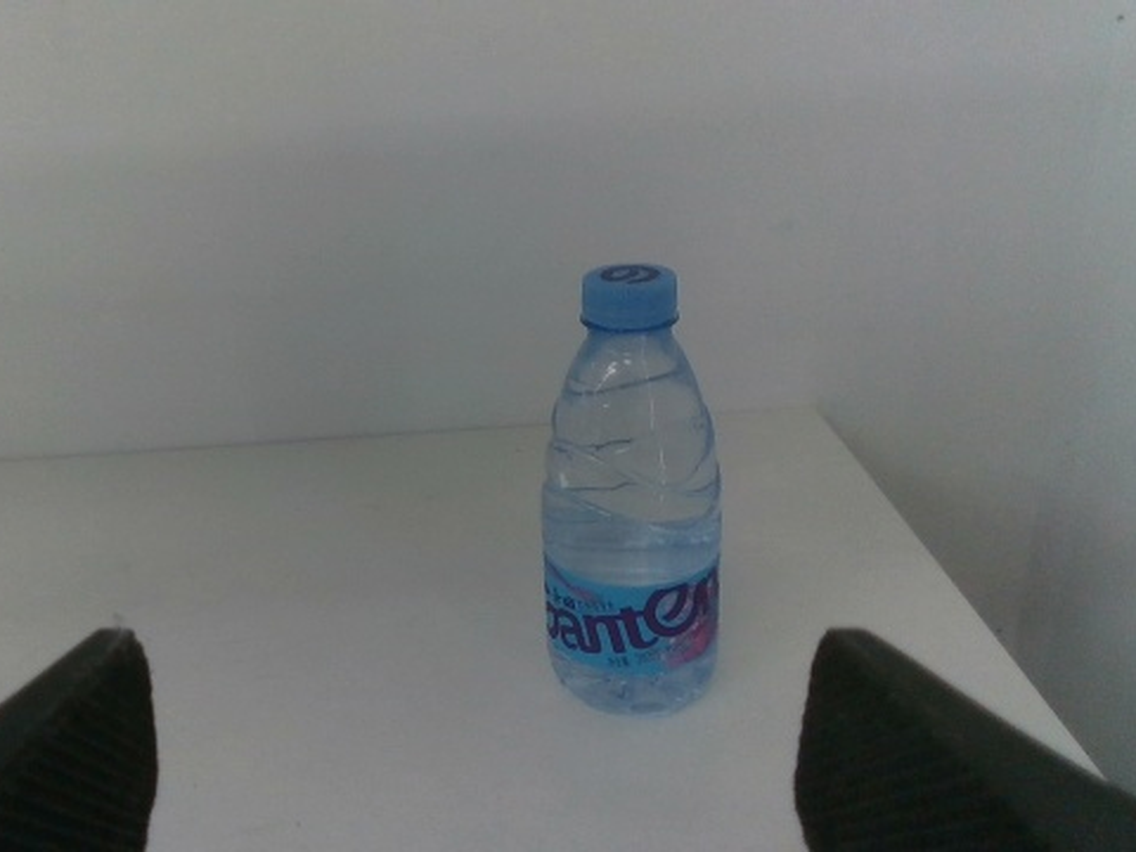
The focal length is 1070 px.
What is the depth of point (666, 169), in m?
0.60
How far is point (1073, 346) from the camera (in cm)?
62.3
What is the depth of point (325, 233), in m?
0.62
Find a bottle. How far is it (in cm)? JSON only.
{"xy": [635, 474], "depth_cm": 36.7}
